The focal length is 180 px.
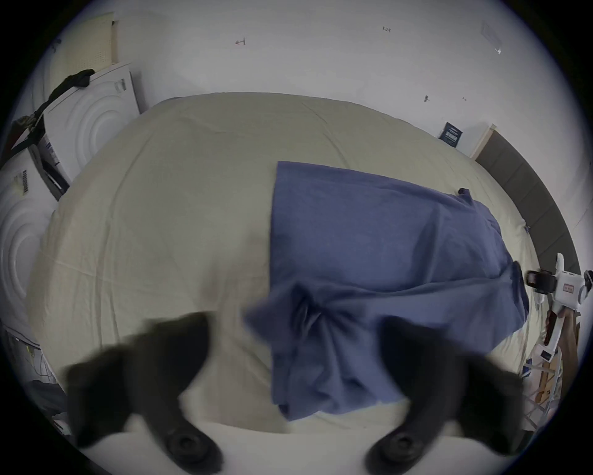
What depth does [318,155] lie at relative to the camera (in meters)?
0.29

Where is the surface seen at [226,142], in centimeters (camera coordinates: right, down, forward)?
(-13.7, -18.6, 29.0)

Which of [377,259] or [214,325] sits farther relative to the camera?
[377,259]

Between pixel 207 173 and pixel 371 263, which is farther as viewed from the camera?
pixel 207 173

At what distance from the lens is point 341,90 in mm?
638

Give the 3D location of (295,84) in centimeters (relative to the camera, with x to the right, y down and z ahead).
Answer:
(-0.7, -73.5, 62.7)

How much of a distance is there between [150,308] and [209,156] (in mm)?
252

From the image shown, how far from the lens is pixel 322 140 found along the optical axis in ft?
1.08

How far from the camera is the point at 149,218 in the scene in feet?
0.61

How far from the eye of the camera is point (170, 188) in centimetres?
21.6

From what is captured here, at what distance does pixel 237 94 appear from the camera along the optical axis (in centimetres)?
53.6

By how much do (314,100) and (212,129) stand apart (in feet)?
1.51

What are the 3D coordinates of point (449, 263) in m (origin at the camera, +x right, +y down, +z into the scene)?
(0.239, 0.040, 0.205)

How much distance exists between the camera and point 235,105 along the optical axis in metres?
0.43

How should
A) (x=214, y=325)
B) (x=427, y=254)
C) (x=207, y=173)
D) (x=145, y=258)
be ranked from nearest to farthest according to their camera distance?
(x=214, y=325)
(x=145, y=258)
(x=427, y=254)
(x=207, y=173)

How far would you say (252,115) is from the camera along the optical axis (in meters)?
0.38

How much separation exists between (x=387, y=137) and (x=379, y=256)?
16.65 inches

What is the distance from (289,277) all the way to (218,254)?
7.9cm

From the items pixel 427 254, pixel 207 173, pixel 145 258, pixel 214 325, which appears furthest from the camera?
pixel 207 173

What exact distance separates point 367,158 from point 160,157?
0.42m

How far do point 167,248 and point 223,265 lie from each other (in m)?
0.08

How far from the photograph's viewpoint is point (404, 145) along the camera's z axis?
1.364 ft

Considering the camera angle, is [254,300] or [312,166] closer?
[254,300]
